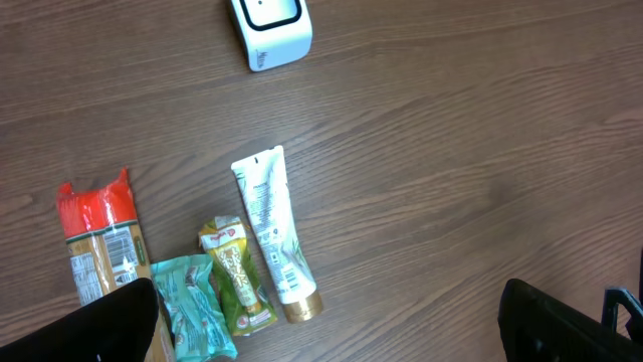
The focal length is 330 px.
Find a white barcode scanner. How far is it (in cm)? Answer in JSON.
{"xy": [268, 29], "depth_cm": 39.8}
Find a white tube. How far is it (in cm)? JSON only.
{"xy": [273, 230], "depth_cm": 38.5}
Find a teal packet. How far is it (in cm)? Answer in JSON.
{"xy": [189, 321], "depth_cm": 36.9}
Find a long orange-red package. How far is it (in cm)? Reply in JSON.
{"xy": [98, 250], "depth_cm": 34.5}
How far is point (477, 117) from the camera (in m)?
0.532
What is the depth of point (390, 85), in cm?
50.2
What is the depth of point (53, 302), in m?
0.367
